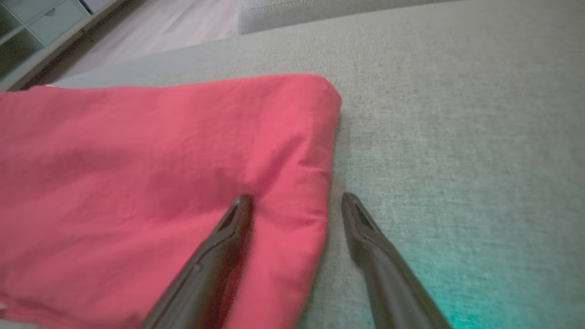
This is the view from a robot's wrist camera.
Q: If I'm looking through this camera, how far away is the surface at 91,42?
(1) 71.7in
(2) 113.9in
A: 1
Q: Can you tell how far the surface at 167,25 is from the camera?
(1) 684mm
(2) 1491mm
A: 2
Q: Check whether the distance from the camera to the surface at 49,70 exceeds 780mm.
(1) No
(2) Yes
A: 2
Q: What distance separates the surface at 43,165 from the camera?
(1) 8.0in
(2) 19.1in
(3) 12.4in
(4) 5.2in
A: 4
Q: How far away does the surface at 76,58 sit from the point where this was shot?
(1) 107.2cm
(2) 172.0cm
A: 2
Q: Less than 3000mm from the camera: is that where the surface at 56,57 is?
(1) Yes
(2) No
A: 1
